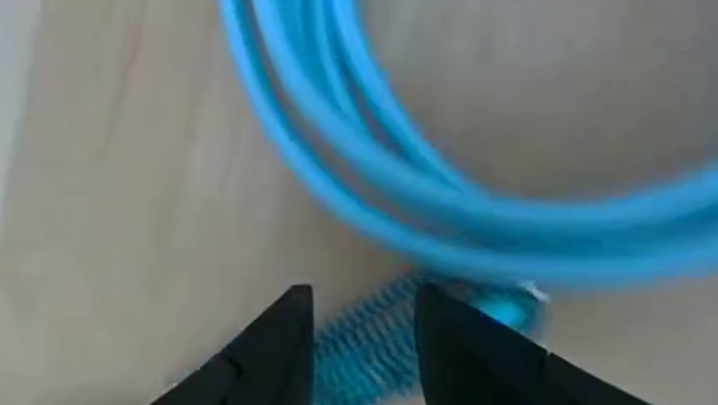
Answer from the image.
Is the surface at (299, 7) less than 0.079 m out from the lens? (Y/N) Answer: N
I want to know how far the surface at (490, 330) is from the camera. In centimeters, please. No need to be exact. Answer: 8 cm
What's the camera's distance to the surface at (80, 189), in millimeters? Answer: 138 mm
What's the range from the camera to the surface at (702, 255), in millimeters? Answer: 105 mm
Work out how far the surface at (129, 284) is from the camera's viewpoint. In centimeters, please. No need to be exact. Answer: 14 cm
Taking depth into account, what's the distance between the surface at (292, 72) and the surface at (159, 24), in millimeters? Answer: 44 mm
